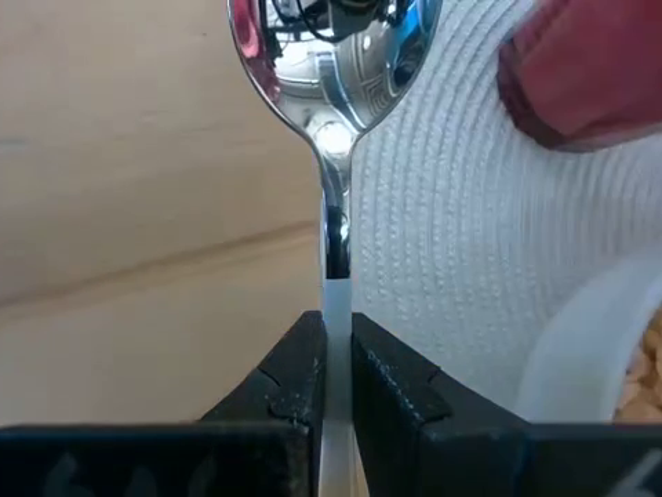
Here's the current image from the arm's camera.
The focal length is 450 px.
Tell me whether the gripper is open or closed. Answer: The gripper is closed around the handle of an object.
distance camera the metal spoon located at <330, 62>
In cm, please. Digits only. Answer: 9.0
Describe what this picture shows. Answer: A black gripper holds a shiny metal spoon by its pale handle above a light wooden table, with a white textured round mat, a dark red object and part of a white bowl of tan food pieces on the right.
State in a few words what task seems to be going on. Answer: Picking up or placing a spoon
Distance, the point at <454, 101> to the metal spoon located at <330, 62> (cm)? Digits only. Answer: 10.8
